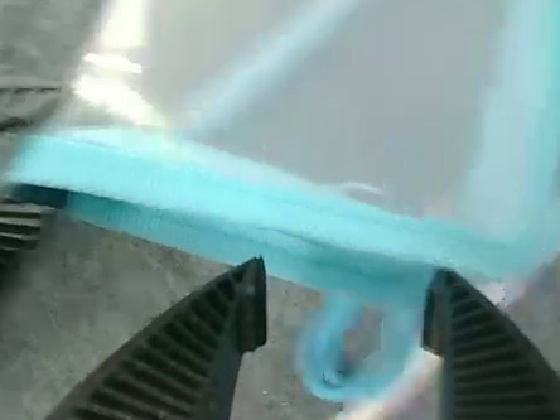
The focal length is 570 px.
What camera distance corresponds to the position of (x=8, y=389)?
0.829 feet

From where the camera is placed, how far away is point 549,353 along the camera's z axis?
0.783 ft

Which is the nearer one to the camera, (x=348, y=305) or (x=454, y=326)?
(x=454, y=326)

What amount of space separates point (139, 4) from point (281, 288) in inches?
5.11

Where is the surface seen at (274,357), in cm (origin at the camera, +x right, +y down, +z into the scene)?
(-0.2, 6.3, 24.4)

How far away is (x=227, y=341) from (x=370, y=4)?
151 millimetres

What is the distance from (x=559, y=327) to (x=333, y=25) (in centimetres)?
15.7

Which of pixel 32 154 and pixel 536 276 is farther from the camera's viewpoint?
pixel 536 276

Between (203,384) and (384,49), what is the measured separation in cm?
15.2

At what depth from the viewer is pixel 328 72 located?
0.209 metres

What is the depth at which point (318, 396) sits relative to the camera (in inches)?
9.64

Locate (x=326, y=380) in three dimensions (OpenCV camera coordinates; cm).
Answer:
(2.0, 7.2, 24.3)

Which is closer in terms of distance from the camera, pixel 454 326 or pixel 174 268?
pixel 454 326

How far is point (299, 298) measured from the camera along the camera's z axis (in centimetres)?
24.1

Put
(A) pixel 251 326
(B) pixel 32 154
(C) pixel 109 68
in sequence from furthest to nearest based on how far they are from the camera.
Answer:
(C) pixel 109 68
(B) pixel 32 154
(A) pixel 251 326

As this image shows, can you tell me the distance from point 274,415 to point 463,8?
0.182 m

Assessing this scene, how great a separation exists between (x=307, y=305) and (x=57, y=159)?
0.398 ft

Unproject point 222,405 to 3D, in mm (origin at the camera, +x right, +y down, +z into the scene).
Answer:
(-10, 35, 104)

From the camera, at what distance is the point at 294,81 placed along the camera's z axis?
8.29 inches

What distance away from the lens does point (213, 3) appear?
0.746 ft

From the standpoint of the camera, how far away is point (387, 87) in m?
0.209

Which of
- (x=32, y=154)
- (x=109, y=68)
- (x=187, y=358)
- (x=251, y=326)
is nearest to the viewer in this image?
(x=187, y=358)

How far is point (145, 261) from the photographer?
0.796ft
